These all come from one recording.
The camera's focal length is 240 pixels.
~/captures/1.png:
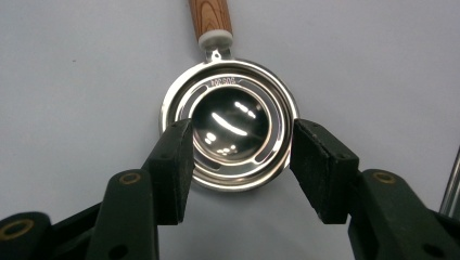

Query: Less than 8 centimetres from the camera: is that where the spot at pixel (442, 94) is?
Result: No.
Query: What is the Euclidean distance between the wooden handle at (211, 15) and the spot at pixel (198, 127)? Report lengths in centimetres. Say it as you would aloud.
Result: Six centimetres.
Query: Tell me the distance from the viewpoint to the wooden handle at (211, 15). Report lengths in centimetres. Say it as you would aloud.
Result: Thirteen centimetres.
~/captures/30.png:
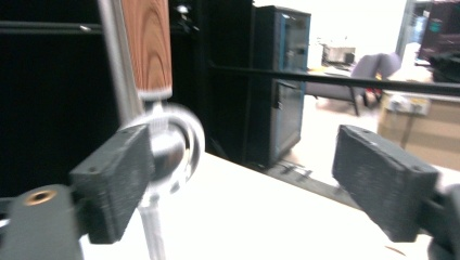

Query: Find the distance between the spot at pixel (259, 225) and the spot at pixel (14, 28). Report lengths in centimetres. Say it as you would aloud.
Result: One hundred three centimetres.
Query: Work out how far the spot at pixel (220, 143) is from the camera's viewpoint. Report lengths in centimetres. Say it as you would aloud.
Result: One hundred seventy-three centimetres.
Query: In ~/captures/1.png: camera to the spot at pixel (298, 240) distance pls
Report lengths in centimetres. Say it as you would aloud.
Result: Thirteen centimetres.
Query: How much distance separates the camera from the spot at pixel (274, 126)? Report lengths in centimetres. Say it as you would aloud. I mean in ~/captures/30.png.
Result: One hundred sixty-nine centimetres.
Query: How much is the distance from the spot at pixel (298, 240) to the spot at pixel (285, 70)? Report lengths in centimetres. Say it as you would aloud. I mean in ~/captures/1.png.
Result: Ten centimetres.
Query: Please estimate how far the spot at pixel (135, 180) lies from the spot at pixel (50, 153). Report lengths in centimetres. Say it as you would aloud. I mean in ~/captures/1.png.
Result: Nine centimetres.
